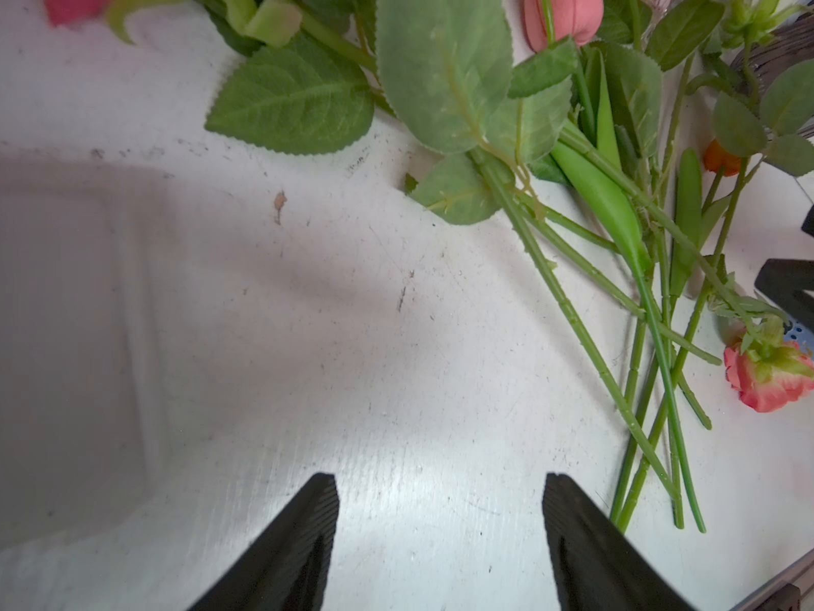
Query: Estimate how far the green stem at (478,156) sits to the left or right of the gripper tips.
Result: right: 1.5cm
Query: What's the forward offset of the green stem at (478,156) from the fingertips along the tool axis?
Result: 7.2cm
Query: on the wrist cam picture how far up or down is the green stem at (478,156) from where the fingers aim
Result: up: 7.6cm
